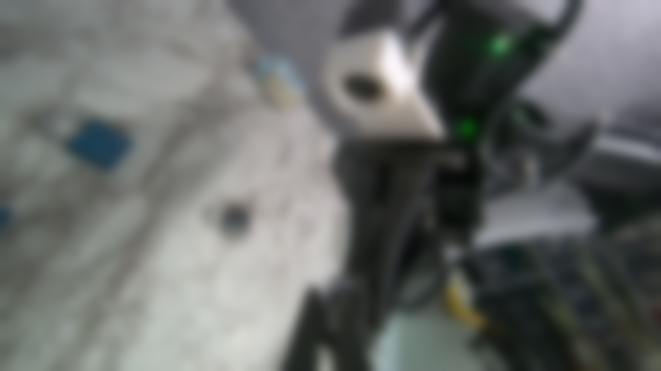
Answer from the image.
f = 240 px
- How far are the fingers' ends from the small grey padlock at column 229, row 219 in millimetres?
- 222 millimeters, roughly.
